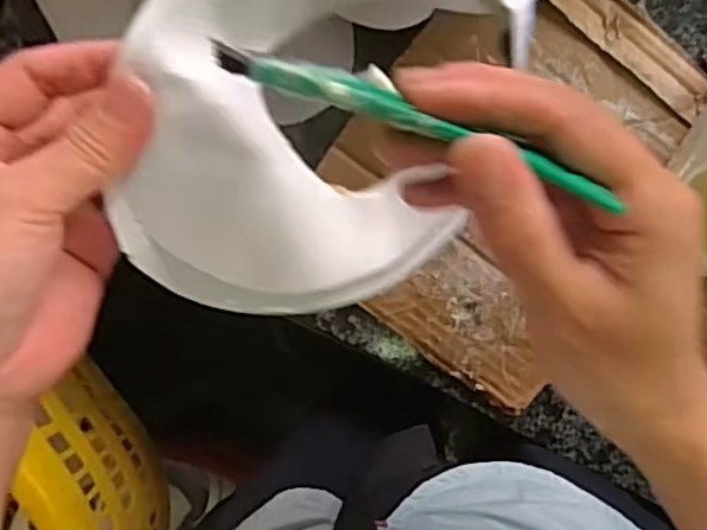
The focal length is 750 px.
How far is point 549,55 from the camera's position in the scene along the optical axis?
483mm

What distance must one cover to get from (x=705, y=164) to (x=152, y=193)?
0.322 meters

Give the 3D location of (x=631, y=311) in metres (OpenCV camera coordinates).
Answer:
(0.082, 0.013, 0.207)

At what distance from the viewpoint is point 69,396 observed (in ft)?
2.281

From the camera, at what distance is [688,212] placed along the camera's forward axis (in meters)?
0.209

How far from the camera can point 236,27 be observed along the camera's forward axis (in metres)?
0.297

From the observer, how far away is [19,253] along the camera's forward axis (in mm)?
267

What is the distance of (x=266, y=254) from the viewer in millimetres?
307

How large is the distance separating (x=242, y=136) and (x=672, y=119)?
1.029ft

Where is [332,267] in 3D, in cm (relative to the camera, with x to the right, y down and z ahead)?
(-0.5, 0.1, 32.1)

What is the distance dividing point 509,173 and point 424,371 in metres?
0.337

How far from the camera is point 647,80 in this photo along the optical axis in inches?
18.57

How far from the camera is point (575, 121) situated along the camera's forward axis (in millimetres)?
206

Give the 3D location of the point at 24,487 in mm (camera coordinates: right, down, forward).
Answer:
(-206, 147, 551)

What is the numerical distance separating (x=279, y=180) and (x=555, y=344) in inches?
5.19

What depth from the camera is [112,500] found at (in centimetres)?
67.1
